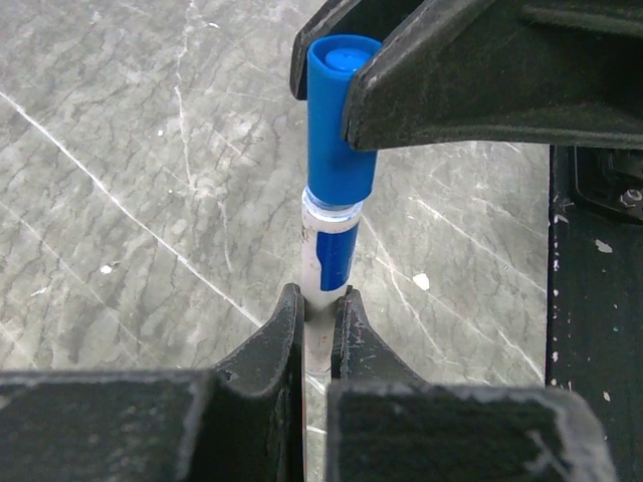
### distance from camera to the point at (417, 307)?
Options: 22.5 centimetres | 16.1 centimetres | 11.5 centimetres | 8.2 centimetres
22.5 centimetres

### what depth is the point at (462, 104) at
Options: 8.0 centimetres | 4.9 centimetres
8.0 centimetres

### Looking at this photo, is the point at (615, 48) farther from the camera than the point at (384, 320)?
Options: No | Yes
No

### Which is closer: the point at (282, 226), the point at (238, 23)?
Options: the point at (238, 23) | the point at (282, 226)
the point at (282, 226)

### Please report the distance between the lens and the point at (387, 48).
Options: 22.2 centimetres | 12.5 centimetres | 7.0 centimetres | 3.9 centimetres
7.0 centimetres

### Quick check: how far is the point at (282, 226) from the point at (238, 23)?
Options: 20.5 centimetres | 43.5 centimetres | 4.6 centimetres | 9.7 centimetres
20.5 centimetres

